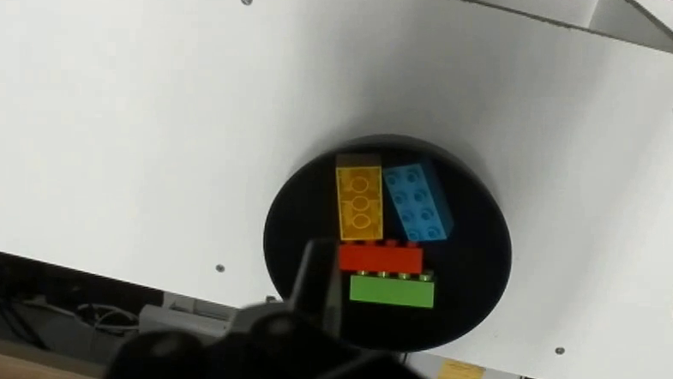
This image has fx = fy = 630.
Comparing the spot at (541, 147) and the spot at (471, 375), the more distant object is the spot at (471, 375).
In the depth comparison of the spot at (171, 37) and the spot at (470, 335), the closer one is the spot at (171, 37).
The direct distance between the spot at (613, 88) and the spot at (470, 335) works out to 236 mm.
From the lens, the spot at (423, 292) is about 437 mm away.
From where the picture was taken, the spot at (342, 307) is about 488 mm away.
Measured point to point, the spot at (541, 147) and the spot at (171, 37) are 269 mm apart.
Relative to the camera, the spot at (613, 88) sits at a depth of 413 mm.
